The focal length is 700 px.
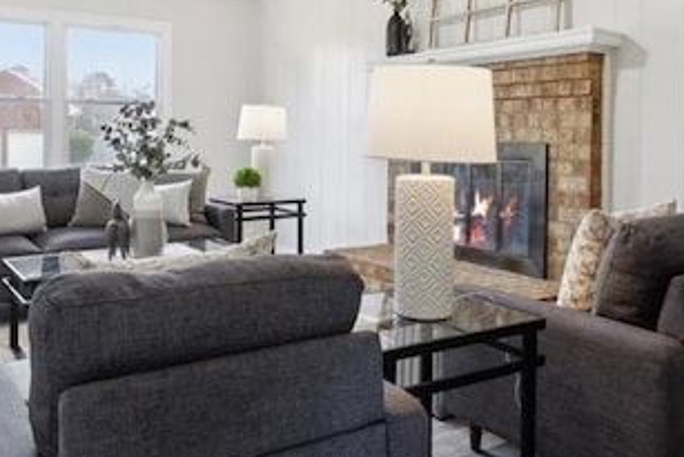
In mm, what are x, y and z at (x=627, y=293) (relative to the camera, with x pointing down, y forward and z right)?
(180, 2079, 830)

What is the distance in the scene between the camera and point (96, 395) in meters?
1.14

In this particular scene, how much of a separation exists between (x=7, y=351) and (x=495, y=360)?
259 cm

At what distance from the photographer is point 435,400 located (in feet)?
9.50

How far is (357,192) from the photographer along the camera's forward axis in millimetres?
5560

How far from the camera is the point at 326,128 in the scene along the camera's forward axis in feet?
19.3

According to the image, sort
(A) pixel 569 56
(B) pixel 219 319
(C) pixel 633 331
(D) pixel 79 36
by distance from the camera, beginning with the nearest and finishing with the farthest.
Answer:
(B) pixel 219 319 → (C) pixel 633 331 → (A) pixel 569 56 → (D) pixel 79 36

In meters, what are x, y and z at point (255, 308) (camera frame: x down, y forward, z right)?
(0.14, 1.29, -0.16)

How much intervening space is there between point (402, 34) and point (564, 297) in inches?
113

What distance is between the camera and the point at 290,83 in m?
6.38

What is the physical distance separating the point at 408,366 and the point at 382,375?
1527mm

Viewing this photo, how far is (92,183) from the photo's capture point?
493 cm

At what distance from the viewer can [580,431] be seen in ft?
7.13

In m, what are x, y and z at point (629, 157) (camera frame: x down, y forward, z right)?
(-0.38, 3.61, 1.49)

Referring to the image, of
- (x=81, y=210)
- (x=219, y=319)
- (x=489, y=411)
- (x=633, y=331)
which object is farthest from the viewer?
(x=81, y=210)

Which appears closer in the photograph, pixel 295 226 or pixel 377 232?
pixel 377 232

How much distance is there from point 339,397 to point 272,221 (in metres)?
4.46

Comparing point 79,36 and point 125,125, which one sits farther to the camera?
point 79,36

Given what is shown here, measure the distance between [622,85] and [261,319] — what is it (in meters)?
2.95

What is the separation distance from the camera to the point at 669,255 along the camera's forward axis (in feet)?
6.63

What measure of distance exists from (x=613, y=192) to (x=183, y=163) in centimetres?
315

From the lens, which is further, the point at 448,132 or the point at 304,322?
the point at 448,132

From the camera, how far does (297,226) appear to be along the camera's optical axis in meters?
6.13
